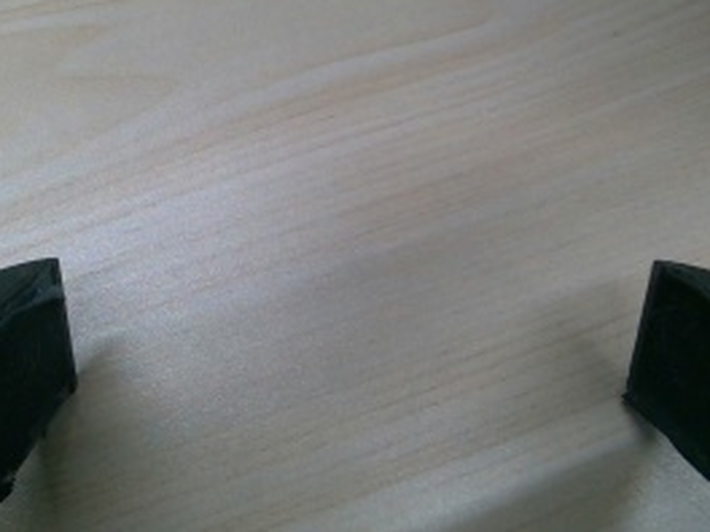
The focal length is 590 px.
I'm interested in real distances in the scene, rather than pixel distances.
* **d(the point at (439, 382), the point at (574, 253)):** 3.7 cm
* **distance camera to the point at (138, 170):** 11.4 cm
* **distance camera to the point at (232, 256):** 10.8 cm
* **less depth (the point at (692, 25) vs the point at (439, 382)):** the point at (439, 382)
